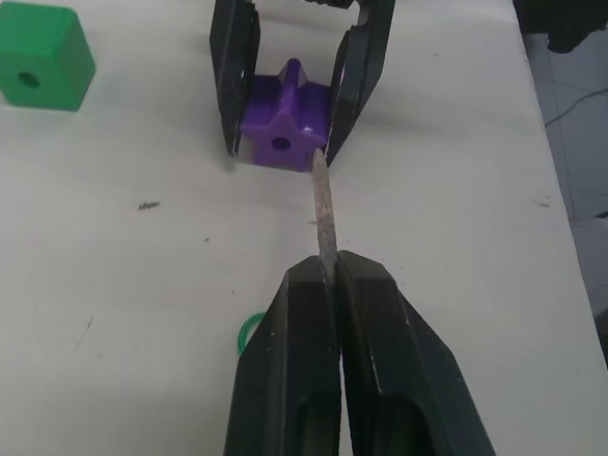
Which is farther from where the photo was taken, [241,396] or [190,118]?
[190,118]

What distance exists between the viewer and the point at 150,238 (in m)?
0.141

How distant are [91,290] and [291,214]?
0.073 meters

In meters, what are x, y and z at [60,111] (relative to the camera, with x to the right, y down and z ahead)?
(-0.102, -0.049, 0.167)

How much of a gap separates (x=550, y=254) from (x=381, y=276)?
0.114m

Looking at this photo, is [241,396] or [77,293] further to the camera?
[77,293]

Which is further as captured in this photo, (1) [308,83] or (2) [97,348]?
(1) [308,83]

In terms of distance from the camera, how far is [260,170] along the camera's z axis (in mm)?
163

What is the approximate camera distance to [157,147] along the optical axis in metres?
0.163

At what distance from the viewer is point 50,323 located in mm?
122

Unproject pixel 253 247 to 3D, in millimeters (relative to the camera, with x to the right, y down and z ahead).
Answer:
(-18, 7, 145)

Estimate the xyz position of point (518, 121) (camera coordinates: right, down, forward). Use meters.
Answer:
(0.103, -0.051, 0.197)

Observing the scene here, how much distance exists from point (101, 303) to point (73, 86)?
0.305 ft

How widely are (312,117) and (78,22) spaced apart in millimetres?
106

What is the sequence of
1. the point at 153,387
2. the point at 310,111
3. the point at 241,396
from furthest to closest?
the point at 310,111 > the point at 153,387 > the point at 241,396

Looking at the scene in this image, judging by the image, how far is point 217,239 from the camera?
0.145 m

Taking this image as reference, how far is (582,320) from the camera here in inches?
5.79

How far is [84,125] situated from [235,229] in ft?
0.262

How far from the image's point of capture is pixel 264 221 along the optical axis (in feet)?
0.495

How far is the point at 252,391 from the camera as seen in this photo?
0.062 m

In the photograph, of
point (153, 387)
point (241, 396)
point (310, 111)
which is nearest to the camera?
point (241, 396)

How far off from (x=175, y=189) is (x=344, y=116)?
6.8 centimetres

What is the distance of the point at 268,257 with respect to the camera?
0.143 meters
